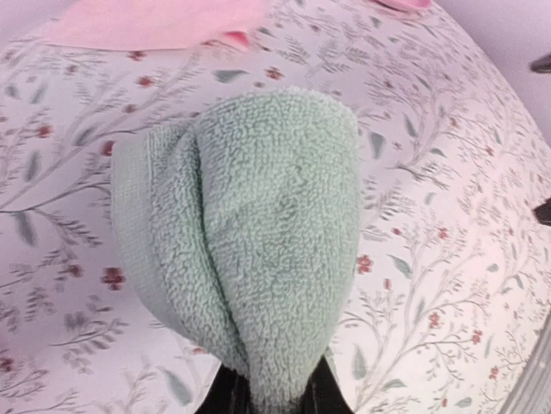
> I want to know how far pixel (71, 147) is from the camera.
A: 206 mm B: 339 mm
A
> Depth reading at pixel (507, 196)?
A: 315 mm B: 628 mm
A
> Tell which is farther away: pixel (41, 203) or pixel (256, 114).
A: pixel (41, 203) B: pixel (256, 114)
A
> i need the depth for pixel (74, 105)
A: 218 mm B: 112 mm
A
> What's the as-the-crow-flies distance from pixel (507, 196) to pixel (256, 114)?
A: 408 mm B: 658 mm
A
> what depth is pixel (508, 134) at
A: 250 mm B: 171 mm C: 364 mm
C
